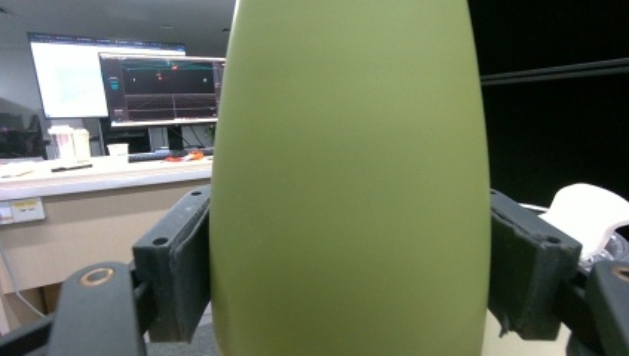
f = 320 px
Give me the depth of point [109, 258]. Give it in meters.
Roughly 1.299m from the viewpoint.
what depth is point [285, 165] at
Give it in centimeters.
6.1cm, roughly.
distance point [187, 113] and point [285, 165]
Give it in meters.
It's about 1.789m.
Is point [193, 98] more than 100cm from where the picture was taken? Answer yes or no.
Yes
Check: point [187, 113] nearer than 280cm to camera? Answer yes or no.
Yes
